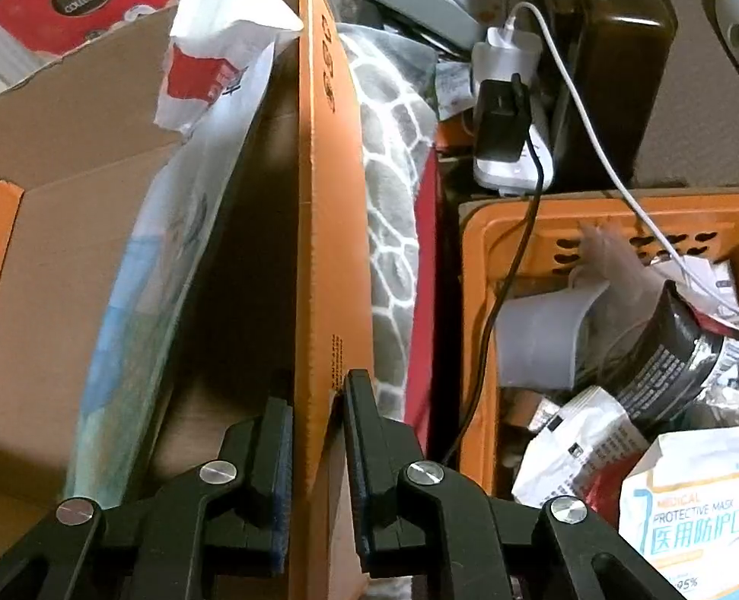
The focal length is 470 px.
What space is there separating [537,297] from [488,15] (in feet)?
1.26

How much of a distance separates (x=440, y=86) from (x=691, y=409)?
1.272 ft

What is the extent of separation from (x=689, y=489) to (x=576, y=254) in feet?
0.55

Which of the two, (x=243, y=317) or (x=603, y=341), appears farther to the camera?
(x=603, y=341)

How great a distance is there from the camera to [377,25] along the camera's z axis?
1.579 feet

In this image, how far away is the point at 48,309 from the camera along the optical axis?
25.3cm

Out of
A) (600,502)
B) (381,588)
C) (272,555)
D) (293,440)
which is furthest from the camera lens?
(600,502)

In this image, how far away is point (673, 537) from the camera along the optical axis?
0.600 ft

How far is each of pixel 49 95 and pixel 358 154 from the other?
0.643 feet

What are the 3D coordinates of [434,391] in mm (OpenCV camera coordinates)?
(42, 58, 295)

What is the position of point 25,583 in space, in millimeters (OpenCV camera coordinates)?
(-49, 44, 46)

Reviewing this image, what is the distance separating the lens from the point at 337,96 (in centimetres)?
16.9

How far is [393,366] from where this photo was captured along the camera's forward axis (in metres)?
0.22

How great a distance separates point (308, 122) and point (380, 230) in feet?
0.34

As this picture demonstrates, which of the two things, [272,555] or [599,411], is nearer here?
[272,555]

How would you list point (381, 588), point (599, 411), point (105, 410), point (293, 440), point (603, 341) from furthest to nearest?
point (603, 341) > point (599, 411) > point (381, 588) > point (105, 410) > point (293, 440)

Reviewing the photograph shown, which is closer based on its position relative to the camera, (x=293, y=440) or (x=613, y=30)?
(x=293, y=440)

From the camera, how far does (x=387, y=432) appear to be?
0.10 m

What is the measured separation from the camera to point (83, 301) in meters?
0.25

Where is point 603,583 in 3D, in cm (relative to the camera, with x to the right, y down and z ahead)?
(3.8, 4.5, 5.8)

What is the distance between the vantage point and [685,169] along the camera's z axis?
362mm

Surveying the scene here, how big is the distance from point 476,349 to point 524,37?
29.0cm

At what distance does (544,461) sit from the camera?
235mm
